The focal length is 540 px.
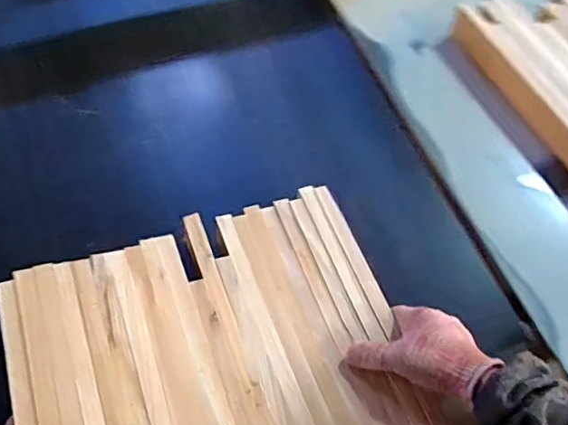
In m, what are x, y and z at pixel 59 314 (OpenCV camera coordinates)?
(-0.229, 0.108, 0.564)

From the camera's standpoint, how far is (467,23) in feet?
2.834

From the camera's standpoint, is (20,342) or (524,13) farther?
(524,13)

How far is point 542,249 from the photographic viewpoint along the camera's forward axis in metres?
0.776

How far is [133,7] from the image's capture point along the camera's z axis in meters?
0.994

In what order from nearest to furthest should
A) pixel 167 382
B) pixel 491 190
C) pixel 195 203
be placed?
pixel 167 382
pixel 195 203
pixel 491 190

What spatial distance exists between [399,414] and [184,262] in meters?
0.294

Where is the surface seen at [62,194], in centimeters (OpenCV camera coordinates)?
(-29.5, -1.7, 76.1)

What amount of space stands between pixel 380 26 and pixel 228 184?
37.8cm

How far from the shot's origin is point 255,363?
0.547 metres

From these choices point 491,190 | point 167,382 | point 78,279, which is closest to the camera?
point 167,382

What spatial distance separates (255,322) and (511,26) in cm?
62.0

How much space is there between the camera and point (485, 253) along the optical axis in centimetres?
67.5

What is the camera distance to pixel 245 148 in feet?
2.665

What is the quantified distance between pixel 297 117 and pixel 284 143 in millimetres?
62

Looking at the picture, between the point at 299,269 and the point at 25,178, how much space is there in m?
0.416

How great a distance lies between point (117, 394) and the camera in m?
0.518

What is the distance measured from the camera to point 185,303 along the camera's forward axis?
59.0 centimetres

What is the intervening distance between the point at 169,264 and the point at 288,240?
0.460 feet

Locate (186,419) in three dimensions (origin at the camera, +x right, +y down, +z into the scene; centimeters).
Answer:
(-9.5, 20.2, 50.6)

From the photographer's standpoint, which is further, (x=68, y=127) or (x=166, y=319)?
(x=68, y=127)

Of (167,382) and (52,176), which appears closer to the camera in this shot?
(167,382)

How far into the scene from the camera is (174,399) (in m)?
0.518
